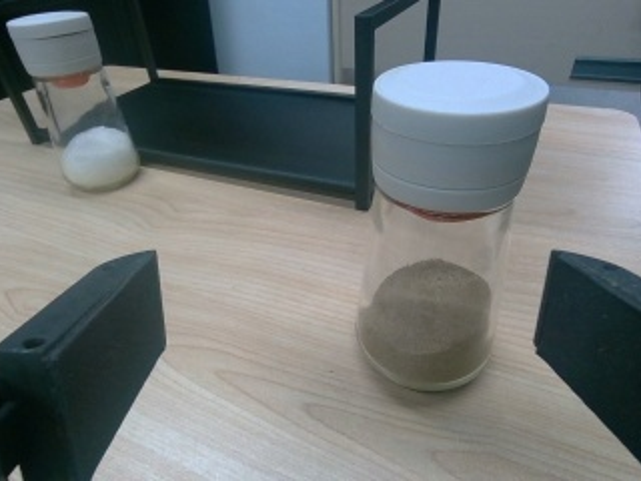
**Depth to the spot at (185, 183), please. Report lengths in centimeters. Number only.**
39.2

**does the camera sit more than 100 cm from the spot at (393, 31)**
Yes.

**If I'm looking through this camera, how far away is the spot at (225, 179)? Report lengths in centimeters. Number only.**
39.9

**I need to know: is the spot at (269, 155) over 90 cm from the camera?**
No.

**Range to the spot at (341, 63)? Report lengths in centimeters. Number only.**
170.2

